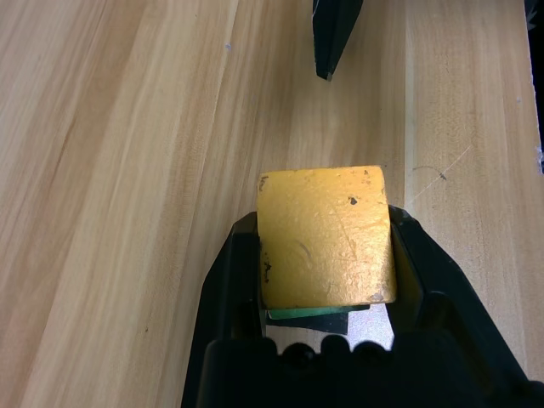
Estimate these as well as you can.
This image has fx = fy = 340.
- the yellow block measured width (millimetres): 39
- the yellow block depth estimate (millimetres): 103
